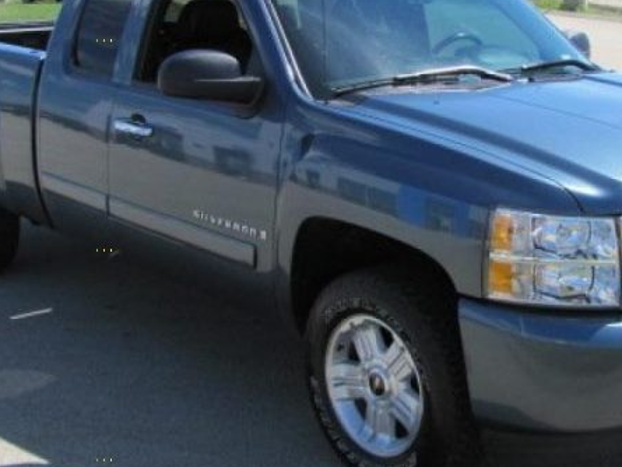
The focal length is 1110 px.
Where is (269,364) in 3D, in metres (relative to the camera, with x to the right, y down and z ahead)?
(-0.19, 0.61, 5.25)

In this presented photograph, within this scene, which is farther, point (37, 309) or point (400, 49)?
point (37, 309)

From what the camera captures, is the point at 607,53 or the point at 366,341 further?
the point at 607,53

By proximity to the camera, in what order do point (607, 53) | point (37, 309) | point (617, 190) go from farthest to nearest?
point (607, 53) → point (37, 309) → point (617, 190)

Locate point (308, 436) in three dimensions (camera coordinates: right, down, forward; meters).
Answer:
(-0.01, 0.80, 4.43)

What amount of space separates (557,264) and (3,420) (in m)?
2.49

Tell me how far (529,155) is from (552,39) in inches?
70.0

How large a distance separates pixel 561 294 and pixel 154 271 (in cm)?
239

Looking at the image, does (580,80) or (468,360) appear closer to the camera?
(468,360)

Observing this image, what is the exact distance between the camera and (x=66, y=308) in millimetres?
6131

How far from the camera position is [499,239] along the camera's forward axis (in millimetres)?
3368

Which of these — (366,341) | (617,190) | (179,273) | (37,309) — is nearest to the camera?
(617,190)

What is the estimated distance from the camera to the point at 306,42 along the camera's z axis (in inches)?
173

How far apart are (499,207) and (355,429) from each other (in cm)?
111

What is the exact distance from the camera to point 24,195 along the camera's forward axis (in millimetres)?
5967

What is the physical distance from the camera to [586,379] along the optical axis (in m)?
3.28

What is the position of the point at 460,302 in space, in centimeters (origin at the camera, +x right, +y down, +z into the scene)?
(47, 22, 349)

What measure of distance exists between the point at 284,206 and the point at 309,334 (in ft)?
1.60

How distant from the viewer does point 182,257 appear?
483 centimetres

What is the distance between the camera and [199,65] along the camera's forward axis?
4.22 meters

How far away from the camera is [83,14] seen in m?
5.54

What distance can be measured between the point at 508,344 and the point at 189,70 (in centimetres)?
167

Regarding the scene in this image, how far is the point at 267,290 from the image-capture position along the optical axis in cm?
438
